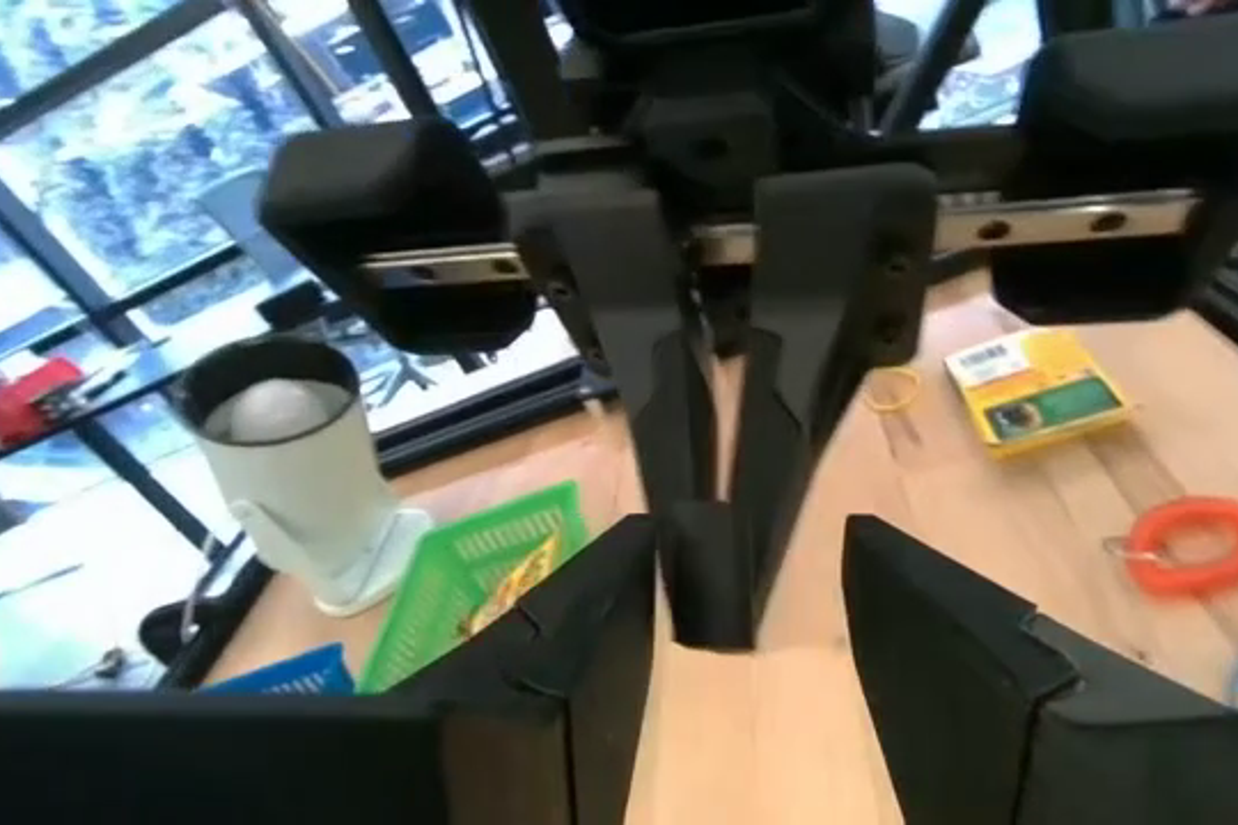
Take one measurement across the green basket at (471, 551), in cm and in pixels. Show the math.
Physical span ~ 13.8 cm
Opposite edges: (379, 637), (577, 485)
Apparent span = sqrt((577 - 379)**2 + (637 - 485)**2) = 250 px
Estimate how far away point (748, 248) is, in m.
0.152
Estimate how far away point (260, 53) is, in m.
2.819
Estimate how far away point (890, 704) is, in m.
0.087
